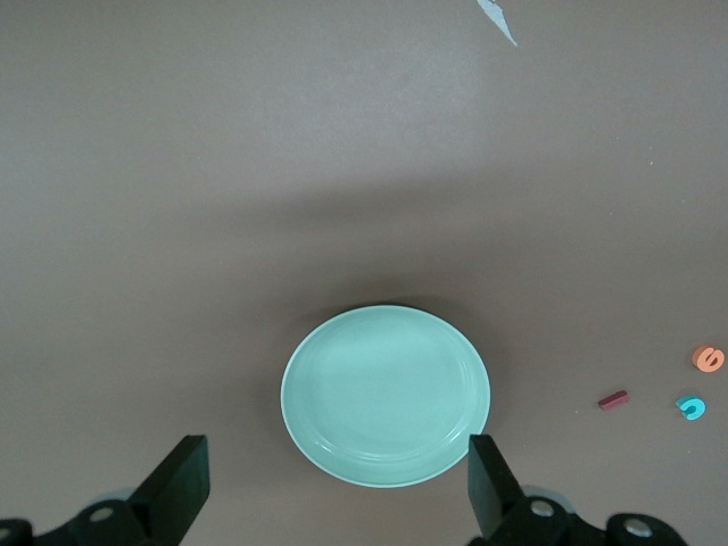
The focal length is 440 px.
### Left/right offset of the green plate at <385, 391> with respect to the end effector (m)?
right by 0.027 meters

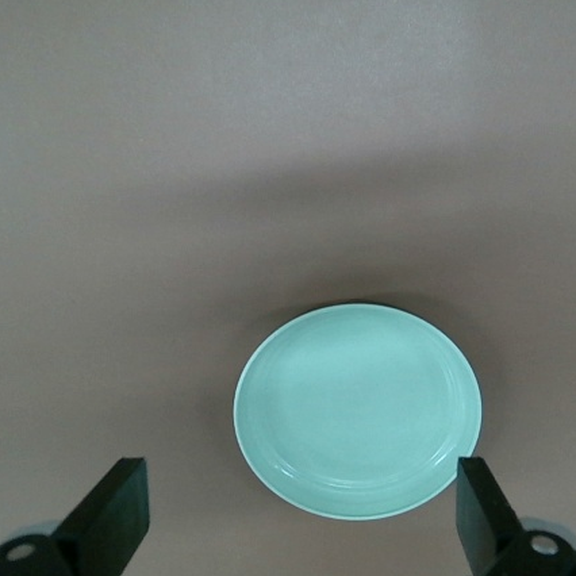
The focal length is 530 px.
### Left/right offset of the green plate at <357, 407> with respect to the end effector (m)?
right by 0.027 meters

